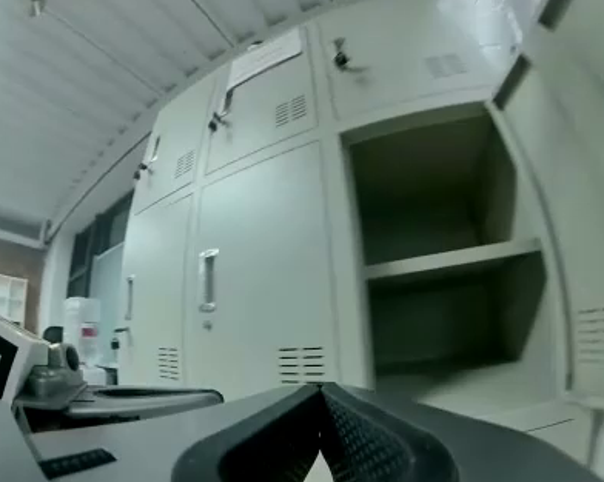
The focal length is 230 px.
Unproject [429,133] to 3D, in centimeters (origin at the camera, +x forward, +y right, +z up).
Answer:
(35.8, 21.5, 19.2)

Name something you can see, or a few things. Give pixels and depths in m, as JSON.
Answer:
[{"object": "shelf", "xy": [452, 259], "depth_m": 0.285}]

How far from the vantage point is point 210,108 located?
0.58 metres

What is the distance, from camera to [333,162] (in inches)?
13.79

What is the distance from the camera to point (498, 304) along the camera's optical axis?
43.6 cm

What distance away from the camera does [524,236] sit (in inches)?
12.11

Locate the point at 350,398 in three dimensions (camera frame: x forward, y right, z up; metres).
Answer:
(0.083, 0.020, -0.066)

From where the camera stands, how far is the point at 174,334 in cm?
39.4

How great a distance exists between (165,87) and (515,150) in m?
2.27

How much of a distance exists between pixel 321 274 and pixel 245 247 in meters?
0.14

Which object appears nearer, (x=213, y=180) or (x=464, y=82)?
(x=464, y=82)

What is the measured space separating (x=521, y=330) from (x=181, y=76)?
2.38m

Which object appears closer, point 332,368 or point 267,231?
point 332,368

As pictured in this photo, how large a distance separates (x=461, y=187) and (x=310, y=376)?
1.834 ft

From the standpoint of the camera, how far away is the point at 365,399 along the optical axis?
3.10 inches

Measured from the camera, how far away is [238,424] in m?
0.06

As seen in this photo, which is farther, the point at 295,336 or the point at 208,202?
the point at 208,202

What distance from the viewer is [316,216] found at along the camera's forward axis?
33.4 cm
